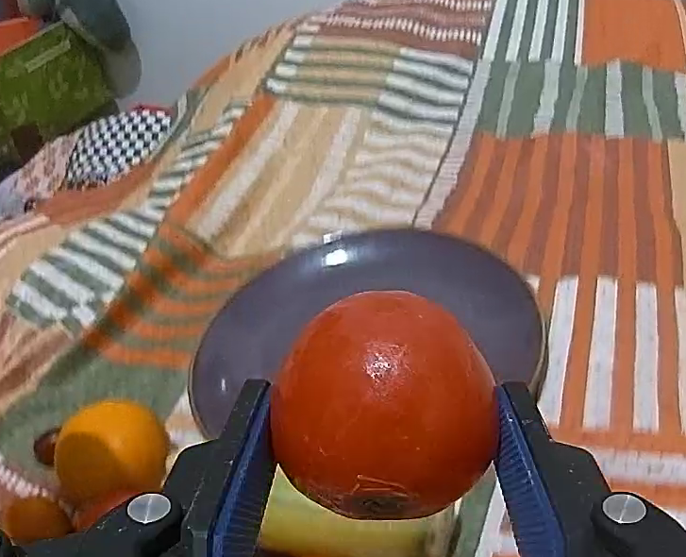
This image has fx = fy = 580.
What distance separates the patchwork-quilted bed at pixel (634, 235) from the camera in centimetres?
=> 34.6 centimetres
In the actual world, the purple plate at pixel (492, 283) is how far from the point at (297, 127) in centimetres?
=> 27.6 centimetres
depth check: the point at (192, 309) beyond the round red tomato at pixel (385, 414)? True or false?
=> true
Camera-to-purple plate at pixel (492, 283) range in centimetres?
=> 32.4 centimetres
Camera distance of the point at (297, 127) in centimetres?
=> 52.5 centimetres
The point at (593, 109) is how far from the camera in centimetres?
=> 46.3 centimetres
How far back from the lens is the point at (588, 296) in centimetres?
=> 31.2 centimetres
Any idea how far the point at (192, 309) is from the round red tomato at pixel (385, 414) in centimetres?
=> 31.8 centimetres
